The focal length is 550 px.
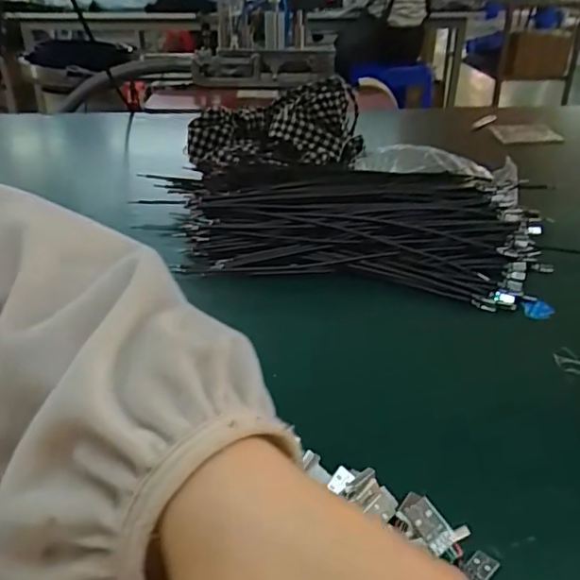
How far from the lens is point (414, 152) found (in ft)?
1.941

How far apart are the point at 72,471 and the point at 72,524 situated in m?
0.013

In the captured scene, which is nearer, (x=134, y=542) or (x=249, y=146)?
(x=134, y=542)

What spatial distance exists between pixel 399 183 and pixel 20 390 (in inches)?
16.97

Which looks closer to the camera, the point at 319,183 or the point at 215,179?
the point at 319,183

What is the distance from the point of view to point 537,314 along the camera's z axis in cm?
42.6

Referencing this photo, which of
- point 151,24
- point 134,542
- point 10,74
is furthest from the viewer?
point 10,74

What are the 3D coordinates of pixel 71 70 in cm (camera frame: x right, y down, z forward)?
(-44.6, -44.8, 112.6)

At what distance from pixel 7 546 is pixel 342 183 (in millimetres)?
445

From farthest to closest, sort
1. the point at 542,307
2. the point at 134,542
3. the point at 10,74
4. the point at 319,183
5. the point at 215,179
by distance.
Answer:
the point at 10,74
the point at 215,179
the point at 319,183
the point at 542,307
the point at 134,542

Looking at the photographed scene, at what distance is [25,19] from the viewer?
2.012 meters

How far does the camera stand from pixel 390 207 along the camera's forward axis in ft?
1.664

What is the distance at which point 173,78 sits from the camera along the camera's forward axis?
3.530 feet

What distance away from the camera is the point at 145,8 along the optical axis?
1.806 meters

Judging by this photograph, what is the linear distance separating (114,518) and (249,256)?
38.8 centimetres

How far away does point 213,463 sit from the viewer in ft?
0.471

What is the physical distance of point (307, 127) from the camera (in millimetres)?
622

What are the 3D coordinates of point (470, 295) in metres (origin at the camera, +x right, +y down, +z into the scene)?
(0.144, 0.004, 0.438)

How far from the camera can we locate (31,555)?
15.5 centimetres

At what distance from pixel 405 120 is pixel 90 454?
0.727 meters

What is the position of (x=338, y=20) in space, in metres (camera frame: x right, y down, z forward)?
(0.126, -0.701, 1.435)

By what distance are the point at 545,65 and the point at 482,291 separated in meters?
1.348

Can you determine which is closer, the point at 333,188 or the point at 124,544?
the point at 124,544
